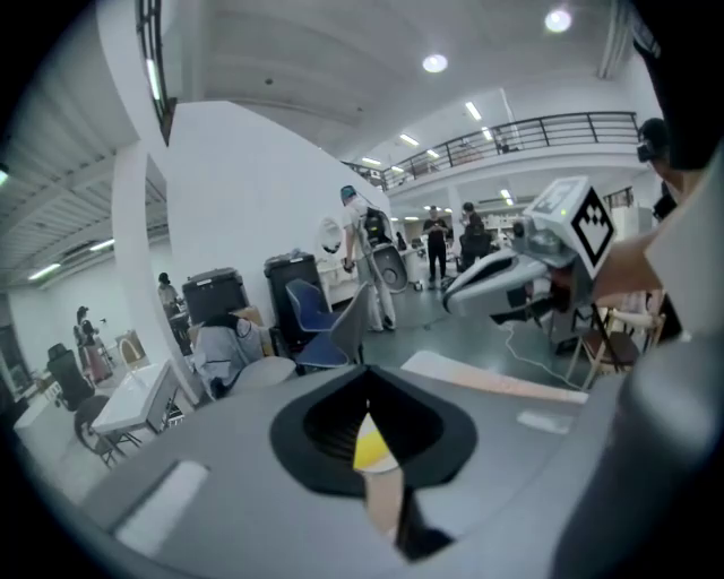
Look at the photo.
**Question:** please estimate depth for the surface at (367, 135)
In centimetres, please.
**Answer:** 481.0

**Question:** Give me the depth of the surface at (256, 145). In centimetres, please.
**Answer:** 210.4

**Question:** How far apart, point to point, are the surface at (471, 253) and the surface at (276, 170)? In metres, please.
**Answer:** 3.767

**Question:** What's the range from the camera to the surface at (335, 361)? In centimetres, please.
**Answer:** 102.1

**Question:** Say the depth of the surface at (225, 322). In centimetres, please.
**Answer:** 98.8

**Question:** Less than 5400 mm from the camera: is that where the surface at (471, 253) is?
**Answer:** Yep.

